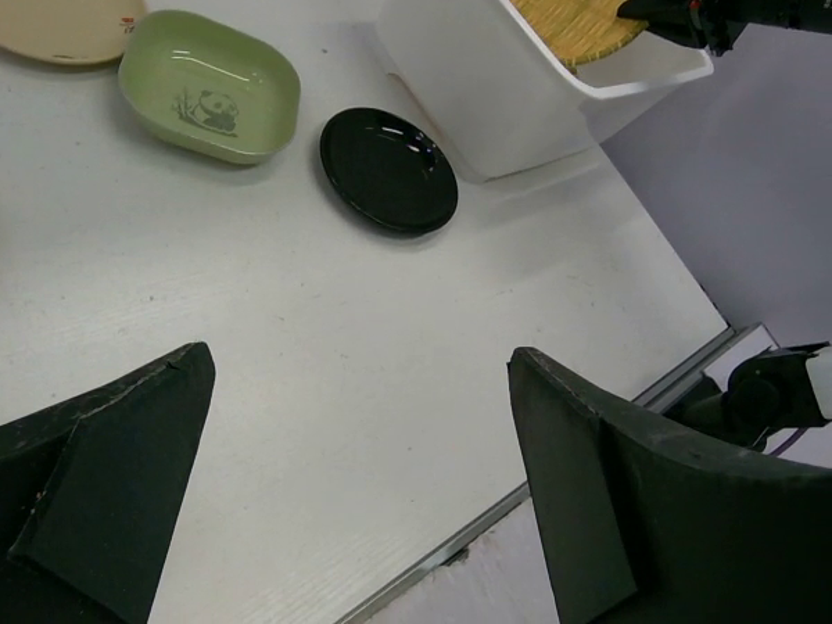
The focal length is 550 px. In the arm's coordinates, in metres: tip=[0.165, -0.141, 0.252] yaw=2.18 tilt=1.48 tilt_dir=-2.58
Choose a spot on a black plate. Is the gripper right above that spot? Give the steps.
Black plate: at (386, 169)
Where the gripper would land: (187, 515)
Offset right in the image ≈ 0.121 m
Offset up in the image ≈ 0.331 m
Image right, in the arm's axes = (cos(yaw), sin(yaw)) = (cos(2.18), sin(2.18)) = (-0.572, 0.820)
Image up, in the arm's axes = (-sin(yaw), cos(yaw)) = (-0.820, -0.572)
Move = offset right × image right + offset up × image up = 0.121 × (-0.572, 0.820) + 0.331 × (-0.820, -0.572) = (-0.341, -0.090) m
Goal = tip + move = (0.165, -0.141) + (-0.341, -0.090) = (-0.176, -0.231) m
Length of the move = √((-0.341)² + (-0.090)²) = 0.353 m
Lined up (within 0.02 m)? 0.353 ≥ 0.02, so no
